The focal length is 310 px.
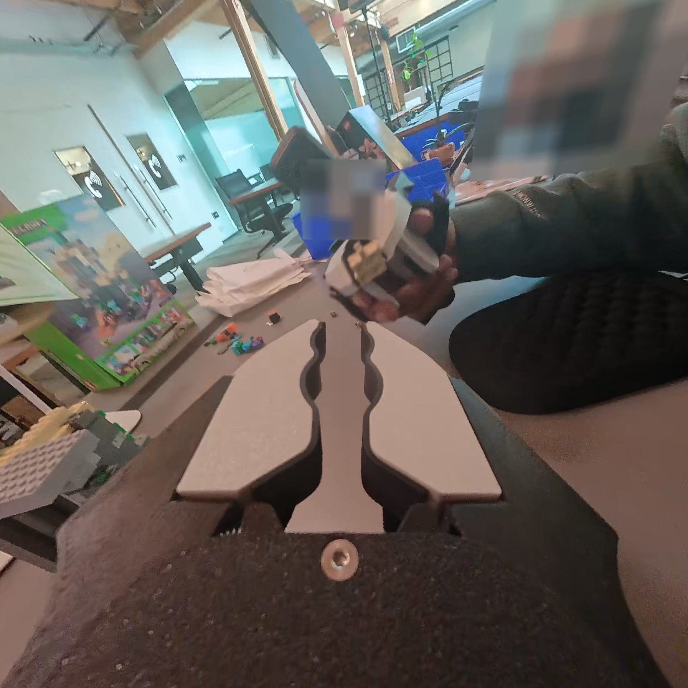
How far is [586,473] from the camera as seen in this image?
175 mm

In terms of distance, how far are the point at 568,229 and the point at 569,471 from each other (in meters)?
0.203

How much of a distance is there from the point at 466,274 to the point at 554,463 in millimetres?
178

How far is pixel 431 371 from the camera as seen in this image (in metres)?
0.097

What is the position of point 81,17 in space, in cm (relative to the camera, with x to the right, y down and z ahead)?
(-337.1, -418.9, 402.6)

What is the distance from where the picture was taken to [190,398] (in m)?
0.404

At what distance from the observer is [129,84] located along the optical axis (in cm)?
471.3

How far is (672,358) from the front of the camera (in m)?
0.194

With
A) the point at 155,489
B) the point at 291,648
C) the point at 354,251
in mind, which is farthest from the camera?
the point at 354,251

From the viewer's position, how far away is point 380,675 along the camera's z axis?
3.8cm

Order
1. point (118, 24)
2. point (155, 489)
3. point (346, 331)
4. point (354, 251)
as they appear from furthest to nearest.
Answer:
point (118, 24) → point (346, 331) → point (354, 251) → point (155, 489)

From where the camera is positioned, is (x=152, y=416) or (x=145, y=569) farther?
(x=152, y=416)

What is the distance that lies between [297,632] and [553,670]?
33mm

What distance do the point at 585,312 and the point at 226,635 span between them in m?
0.300

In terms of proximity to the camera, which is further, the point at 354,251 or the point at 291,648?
the point at 354,251

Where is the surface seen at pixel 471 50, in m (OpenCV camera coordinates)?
(1.955, -4.521, 4.802)

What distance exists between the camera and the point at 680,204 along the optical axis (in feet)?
0.762

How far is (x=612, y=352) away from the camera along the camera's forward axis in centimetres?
20.8

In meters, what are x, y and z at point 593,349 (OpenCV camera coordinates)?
(0.175, 0.004, 0.216)

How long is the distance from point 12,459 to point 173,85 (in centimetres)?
685.2

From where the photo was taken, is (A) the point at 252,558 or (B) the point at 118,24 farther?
(B) the point at 118,24

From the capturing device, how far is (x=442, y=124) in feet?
3.313

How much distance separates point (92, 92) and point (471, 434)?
6.451 metres
